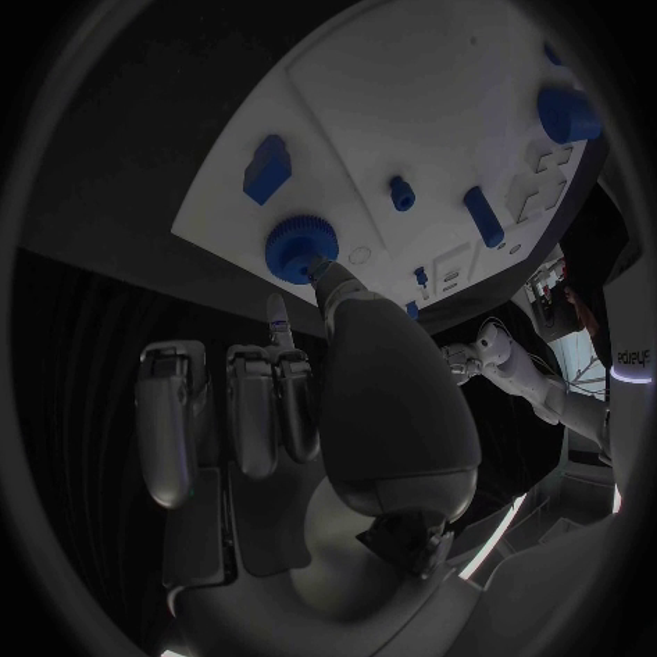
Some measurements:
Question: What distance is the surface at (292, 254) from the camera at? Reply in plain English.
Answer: Approximately 13.2 cm.

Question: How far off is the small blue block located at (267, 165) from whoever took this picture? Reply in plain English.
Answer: Approximately 6.7 cm.

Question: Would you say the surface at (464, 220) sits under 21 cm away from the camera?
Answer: yes

